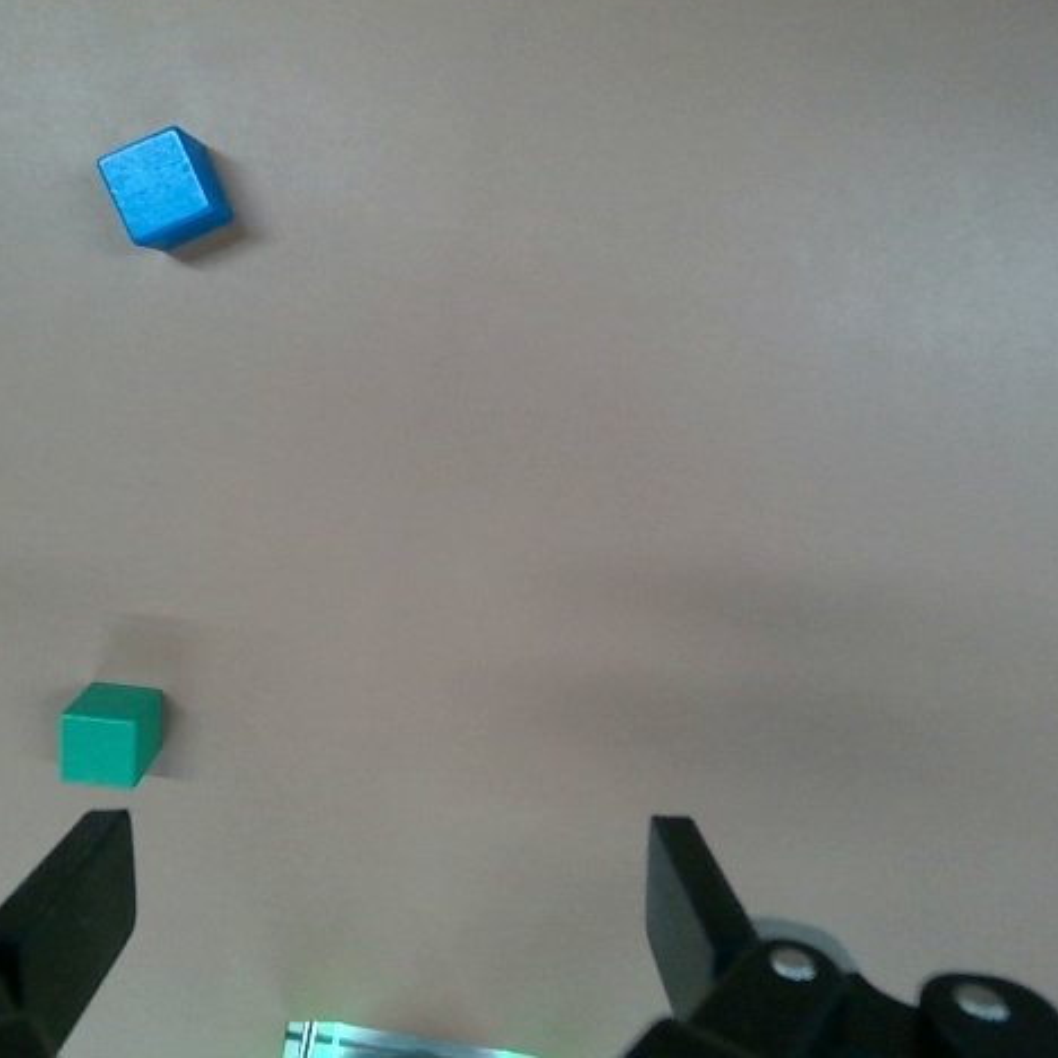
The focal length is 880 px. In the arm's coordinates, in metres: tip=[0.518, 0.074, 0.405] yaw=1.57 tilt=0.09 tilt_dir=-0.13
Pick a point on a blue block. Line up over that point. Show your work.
Blue block: at (168, 193)
Spot straight below the gripper: (441, 484)
Gap right in the image ≈ -0.145 m
Gap up in the image ≈ 0.173 m
Image right, in the arm's axes = (cos(yaw), sin(yaw)) = (cos(1.57), sin(1.57)) = (0.001, 1.000)
Image up, in the arm's axes = (-sin(yaw), cos(yaw)) = (-1.000, 0.001)
Move = gap right × image right + gap up × image up = -0.145 × (0.001, 1.000) + 0.173 × (-1.000, 0.001) = (-0.173, -0.145) m
New position = tip + move = (0.518, 0.074) + (-0.173, -0.145) = (0.345, -0.071) m
Length of the move = √((-0.173)² + (-0.145)²) = 0.226 m
Lined up before the move (within 0.02 m)? 0.226 ≥ 0.02, so no
